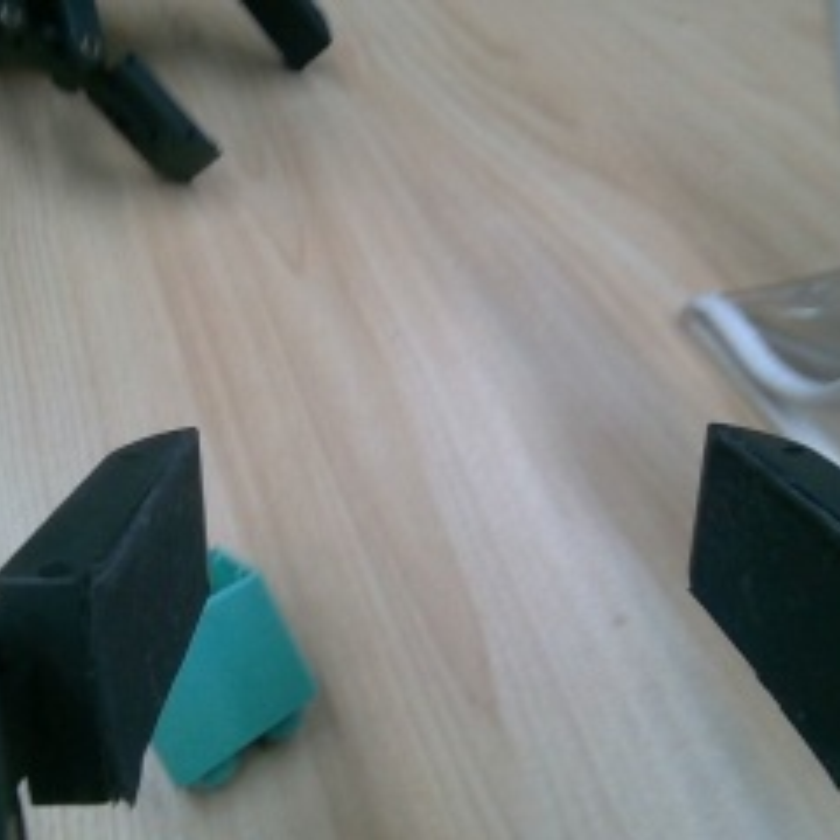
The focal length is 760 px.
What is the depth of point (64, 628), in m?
0.064
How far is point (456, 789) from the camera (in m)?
0.155
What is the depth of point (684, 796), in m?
0.157
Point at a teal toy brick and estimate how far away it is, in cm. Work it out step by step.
Position in the image: (243, 694)
Opposite edges: (213, 784), (268, 600)
Size in the image = sqrt((268 - 213)^2 + (784 - 600)^2) = 192 px
Actual size ≈ 3.7 cm
Distance from the camera = focal length * actual size / size in the image = 760 * 3.7 / 192 = 14.6 cm
